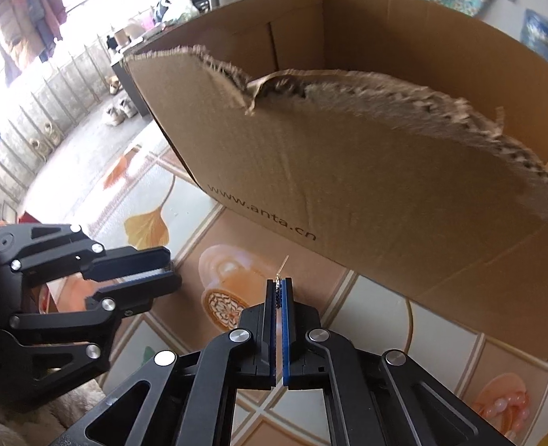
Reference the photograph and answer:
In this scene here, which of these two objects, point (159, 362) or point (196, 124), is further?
point (196, 124)

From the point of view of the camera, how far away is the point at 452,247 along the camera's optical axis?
58 millimetres

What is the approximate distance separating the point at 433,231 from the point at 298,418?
0.358ft

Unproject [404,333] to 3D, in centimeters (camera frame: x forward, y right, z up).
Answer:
(10.7, 6.9, -5.9)

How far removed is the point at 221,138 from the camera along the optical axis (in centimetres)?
8.7

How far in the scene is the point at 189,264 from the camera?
149mm

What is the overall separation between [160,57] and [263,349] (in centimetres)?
10.4

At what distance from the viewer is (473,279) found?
0.206 feet

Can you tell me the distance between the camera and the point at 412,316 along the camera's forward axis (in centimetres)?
11.0

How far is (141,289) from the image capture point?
11.6 cm

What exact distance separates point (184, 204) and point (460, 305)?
7.28 inches

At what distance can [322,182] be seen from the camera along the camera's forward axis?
0.075 m

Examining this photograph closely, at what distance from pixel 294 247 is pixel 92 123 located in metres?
2.009

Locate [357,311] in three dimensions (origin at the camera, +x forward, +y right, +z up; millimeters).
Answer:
(118, 44, -47)

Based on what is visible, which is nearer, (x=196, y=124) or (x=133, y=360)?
(x=196, y=124)

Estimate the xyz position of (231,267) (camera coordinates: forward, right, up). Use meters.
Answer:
(0.143, -0.026, -0.027)

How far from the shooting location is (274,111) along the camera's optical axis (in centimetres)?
5.8

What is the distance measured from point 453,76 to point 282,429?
1.009ft

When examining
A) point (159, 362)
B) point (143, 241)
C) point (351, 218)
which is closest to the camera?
point (159, 362)

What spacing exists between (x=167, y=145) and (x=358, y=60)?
0.217 metres

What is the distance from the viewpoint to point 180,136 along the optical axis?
10.8 centimetres

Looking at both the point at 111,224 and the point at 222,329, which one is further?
the point at 111,224

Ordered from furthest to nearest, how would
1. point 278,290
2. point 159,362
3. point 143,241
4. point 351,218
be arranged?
point 143,241
point 278,290
point 351,218
point 159,362
